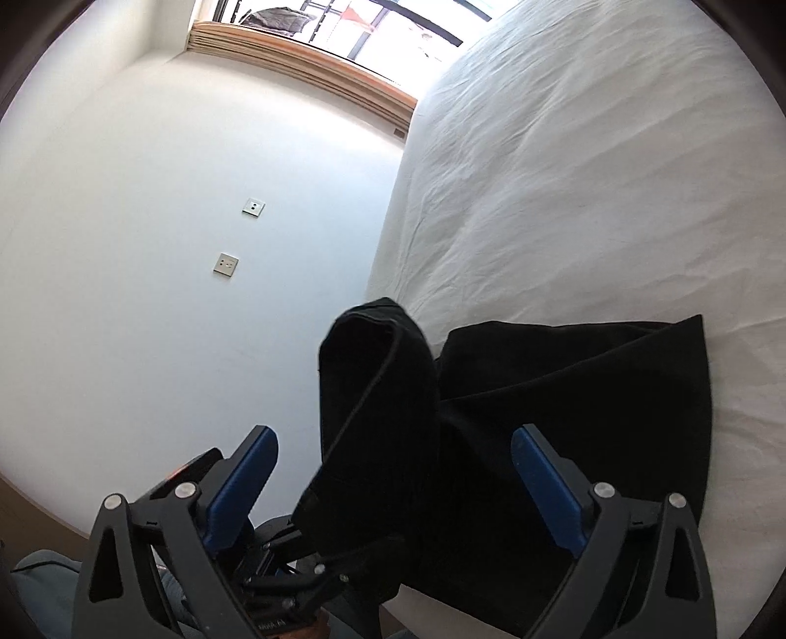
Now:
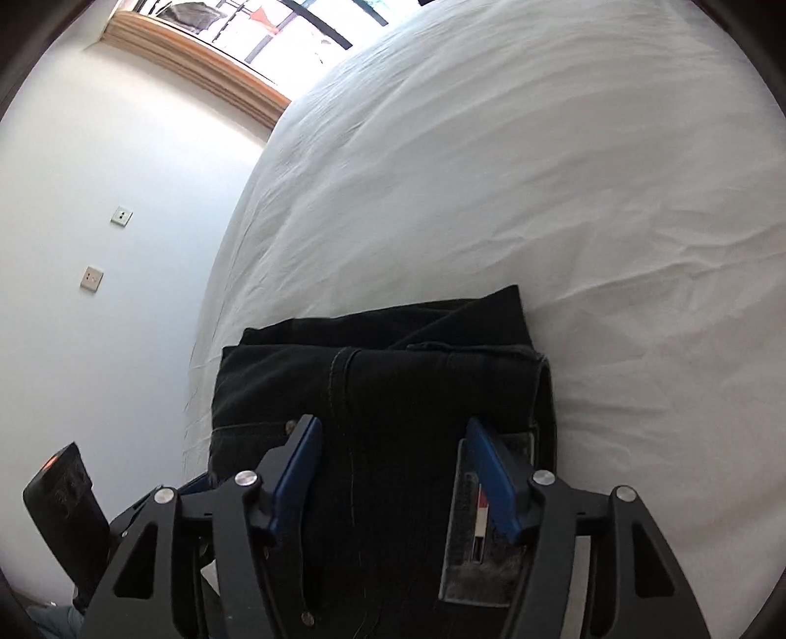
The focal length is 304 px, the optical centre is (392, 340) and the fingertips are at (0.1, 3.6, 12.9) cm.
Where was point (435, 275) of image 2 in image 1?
[640, 299]
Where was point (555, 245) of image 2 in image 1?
[728, 284]
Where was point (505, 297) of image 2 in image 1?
[692, 324]
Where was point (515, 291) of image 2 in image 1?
[699, 320]
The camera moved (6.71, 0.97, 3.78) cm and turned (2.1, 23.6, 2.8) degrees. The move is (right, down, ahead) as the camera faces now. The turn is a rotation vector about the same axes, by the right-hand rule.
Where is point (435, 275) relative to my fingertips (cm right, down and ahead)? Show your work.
Match in image 1: (640, 299)
Lens distortion: too large to triangulate
Depth ≈ 17.0 cm
Right of the camera = (x - centre x) × depth / focal length = (435 - 392) × 17.0 / 304 = 2.4 cm
Down from the camera = (y - centre y) × depth / focal length = (275 - 340) × 17.0 / 304 = -3.6 cm
From the fingertips = (right, down, depth) - fingertips = (2.4, -3.6, 17.0) - (0.1, 3.6, 12.9) = (2.3, -7.2, 4.1) cm
Would closing now pinch that exact spot? no
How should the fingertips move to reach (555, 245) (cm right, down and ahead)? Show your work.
Match in image 1: (728, 284)
Lens distortion: too large to triangulate
Depth ≈ 12.9 cm
Right of the camera ≈ 8.1 cm
Down from the camera ≈ -4.7 cm
From the fingertips = (right, down, depth) - fingertips = (8.1, -4.7, 12.9) - (0.1, 3.6, 12.9) = (8.0, -8.3, 0.0) cm
Would closing now pinch that exact spot? no
